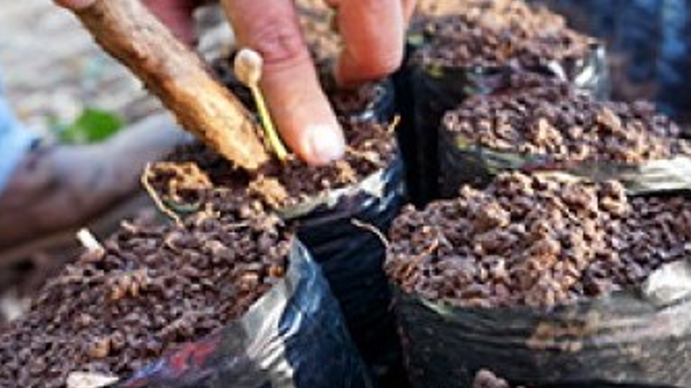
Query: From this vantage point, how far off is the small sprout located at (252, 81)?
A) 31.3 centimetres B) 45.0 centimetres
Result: B)
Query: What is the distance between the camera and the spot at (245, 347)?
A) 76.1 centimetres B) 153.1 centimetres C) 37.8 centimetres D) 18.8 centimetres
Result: C)
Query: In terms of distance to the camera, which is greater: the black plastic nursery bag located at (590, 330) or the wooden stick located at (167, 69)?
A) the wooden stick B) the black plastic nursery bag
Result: A)
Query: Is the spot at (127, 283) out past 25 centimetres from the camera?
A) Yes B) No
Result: A)
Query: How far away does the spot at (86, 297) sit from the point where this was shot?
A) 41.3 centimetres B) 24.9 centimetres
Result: A)
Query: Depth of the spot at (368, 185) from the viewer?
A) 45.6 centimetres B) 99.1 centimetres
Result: A)
